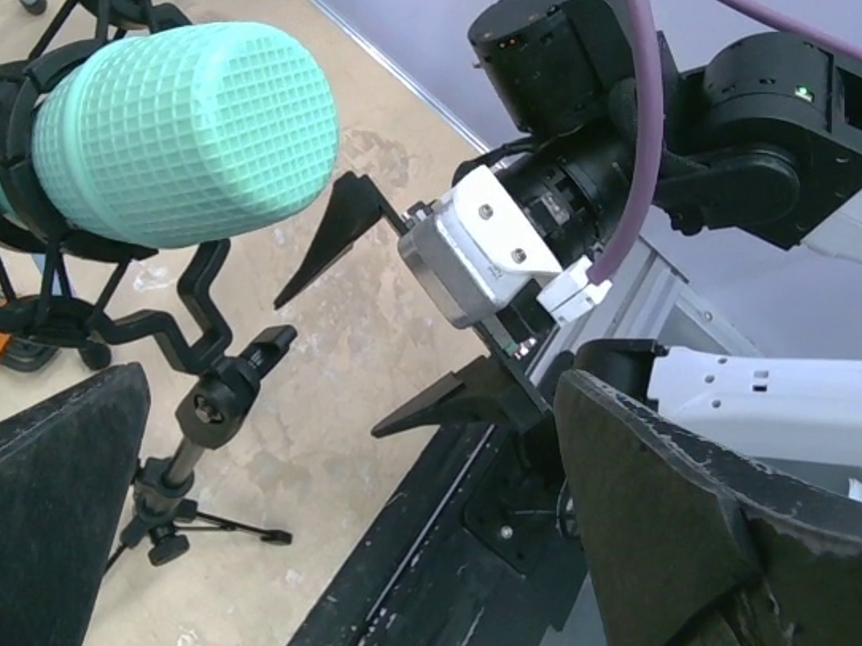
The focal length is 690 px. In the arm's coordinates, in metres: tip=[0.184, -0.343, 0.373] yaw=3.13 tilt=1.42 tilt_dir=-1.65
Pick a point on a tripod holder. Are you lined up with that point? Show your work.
Tripod holder: pixel (213, 408)
Going straight down, the gripper lands at: (161, 590)
Error right in the picture ≈ -0.019 m, after correcting for the viewing angle (in raw pixels, the point is right of the landing spot)
Error up in the picture ≈ 0.017 m
Picture right, in the arm's axes = (cos(yaw), sin(yaw)) = (cos(3.13), sin(3.13)) = (-1.000, 0.012)
Picture up, in the arm's axes = (-sin(yaw), cos(yaw)) = (-0.012, -1.000)
Move = error right × picture right + error up × picture up = -0.019 × (-1.000, 0.012) + 0.017 × (-0.012, -1.000) = (0.019, -0.017) m
New position = tip + move = (0.184, -0.343) + (0.019, -0.017) = (0.203, -0.360) m
Length of the move = √(0.019² + (-0.017)²) = 0.025 m
Lined up (within 0.02 m)? 0.025 ≥ 0.02, so no
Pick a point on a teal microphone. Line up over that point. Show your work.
Teal microphone: pixel (185, 129)
Going straight down, the gripper lands at: (161, 590)
Error right in the picture ≈ -0.044 m, after correcting for the viewing angle (in raw pixels, the point is right of the landing spot)
Error up in the picture ≈ 0.023 m
Picture right, in the arm's axes = (cos(yaw), sin(yaw)) = (cos(3.13), sin(3.13)) = (-1.000, 0.012)
Picture up, in the arm's axes = (-sin(yaw), cos(yaw)) = (-0.012, -1.000)
Move = error right × picture right + error up × picture up = -0.044 × (-1.000, 0.012) + 0.023 × (-0.012, -1.000) = (0.044, -0.024) m
New position = tip + move = (0.184, -0.343) + (0.044, -0.024) = (0.228, -0.367) m
Length of the move = √(0.044² + (-0.024)²) = 0.050 m
Already lined up (within 0.02 m)? 0.050 ≥ 0.02, so no
